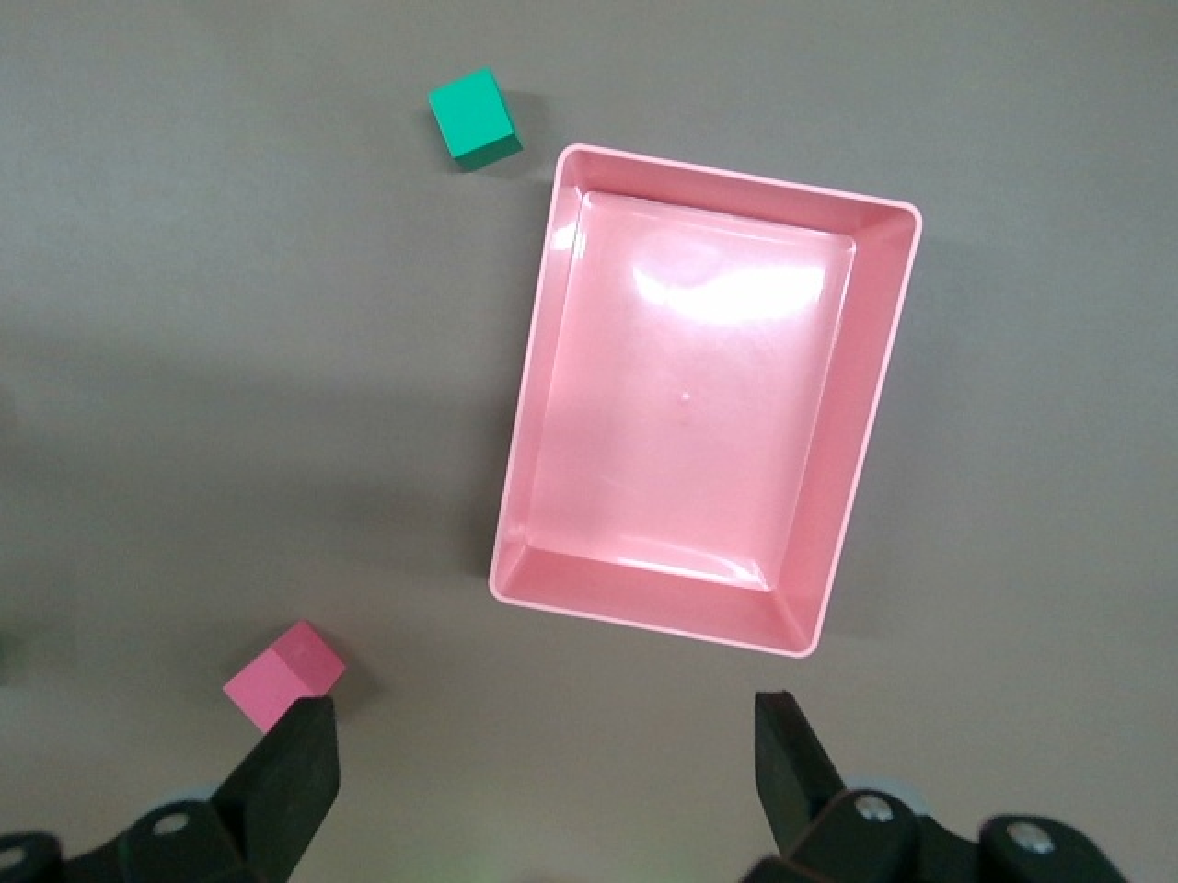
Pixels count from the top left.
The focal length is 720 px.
- the green cube aperture needed (m): 0.050
- distance from camera to the green cube (m): 0.507
